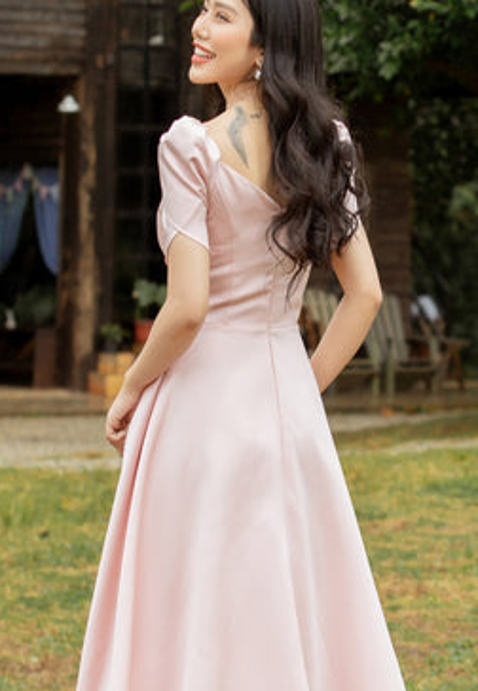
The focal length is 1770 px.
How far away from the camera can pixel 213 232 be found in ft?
10.1

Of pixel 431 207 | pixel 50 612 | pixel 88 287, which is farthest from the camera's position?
pixel 431 207

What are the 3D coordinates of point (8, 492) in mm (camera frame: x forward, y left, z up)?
(9831, 1278, -815)

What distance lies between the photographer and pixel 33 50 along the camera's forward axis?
17.1 meters

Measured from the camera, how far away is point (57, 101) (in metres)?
18.3

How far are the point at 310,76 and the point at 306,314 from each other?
14120 millimetres

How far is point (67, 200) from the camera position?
1779 cm

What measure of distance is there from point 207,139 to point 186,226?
0.52ft

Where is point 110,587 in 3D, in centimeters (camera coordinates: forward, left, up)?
(313, 23, -43)

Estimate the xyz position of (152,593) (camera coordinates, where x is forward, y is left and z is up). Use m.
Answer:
(3.05, 0.15, -0.43)

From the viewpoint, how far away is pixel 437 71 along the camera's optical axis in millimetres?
16820

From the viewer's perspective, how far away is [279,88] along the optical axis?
306 centimetres

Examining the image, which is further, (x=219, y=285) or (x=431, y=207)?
(x=431, y=207)

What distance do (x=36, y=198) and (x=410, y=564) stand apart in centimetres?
1180

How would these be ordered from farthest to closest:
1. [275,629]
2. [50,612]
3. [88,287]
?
1. [88,287]
2. [50,612]
3. [275,629]

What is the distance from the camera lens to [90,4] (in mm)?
17305

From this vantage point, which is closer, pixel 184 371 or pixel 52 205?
pixel 184 371

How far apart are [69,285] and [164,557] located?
14.8 meters

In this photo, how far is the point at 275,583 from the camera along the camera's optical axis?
9.83ft

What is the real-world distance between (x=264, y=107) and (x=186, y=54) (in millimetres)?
14871

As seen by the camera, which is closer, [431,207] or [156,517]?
[156,517]

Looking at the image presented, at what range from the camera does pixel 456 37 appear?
13870 mm

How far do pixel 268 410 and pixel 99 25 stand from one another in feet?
48.2
